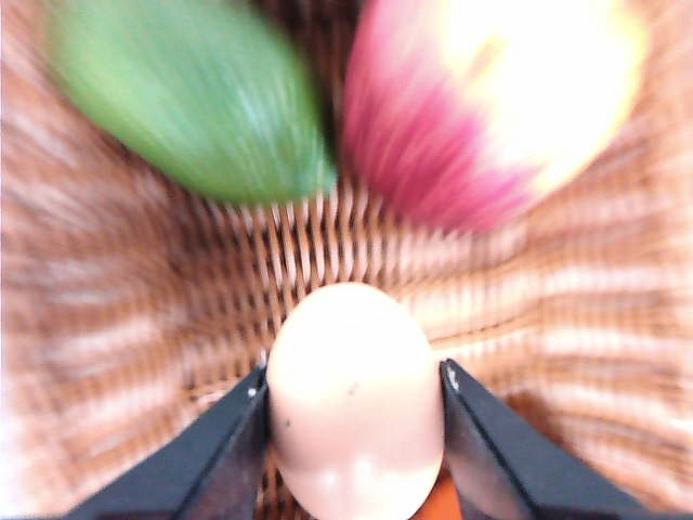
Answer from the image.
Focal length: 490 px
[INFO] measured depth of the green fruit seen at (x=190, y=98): 4.8 inches
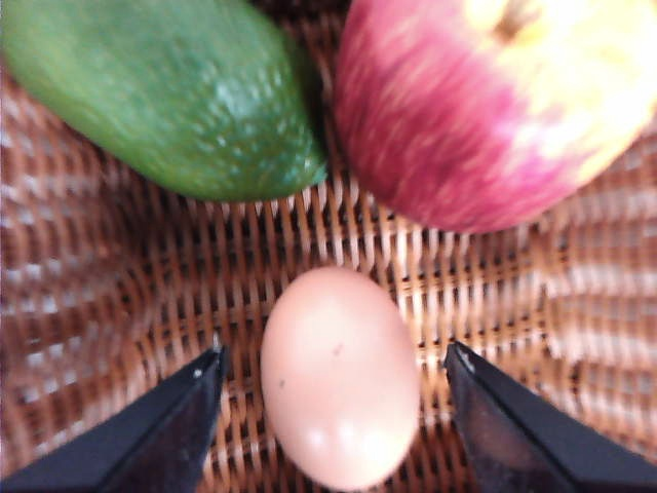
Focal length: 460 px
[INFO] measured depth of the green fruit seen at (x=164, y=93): 3.8 inches
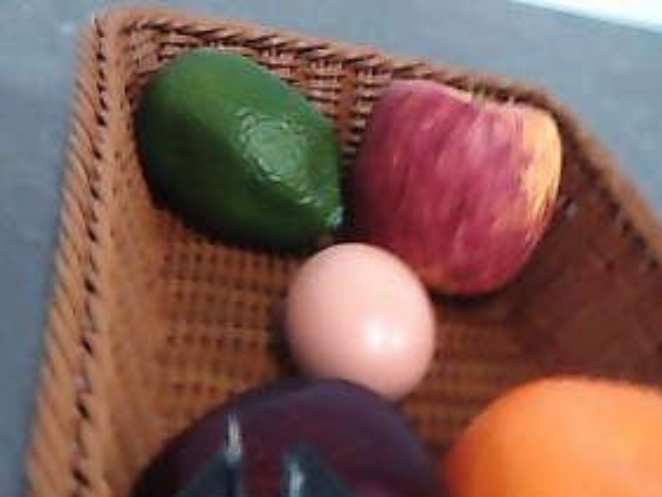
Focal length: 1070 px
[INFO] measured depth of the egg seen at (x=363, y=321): 11.7 inches
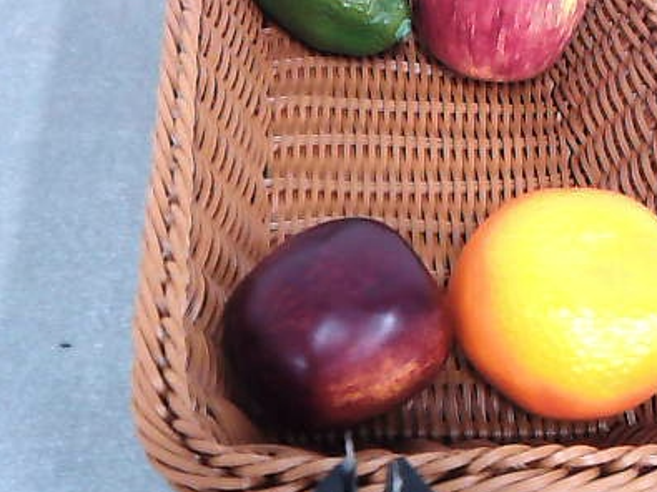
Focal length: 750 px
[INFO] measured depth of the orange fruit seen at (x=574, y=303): 8.3 inches
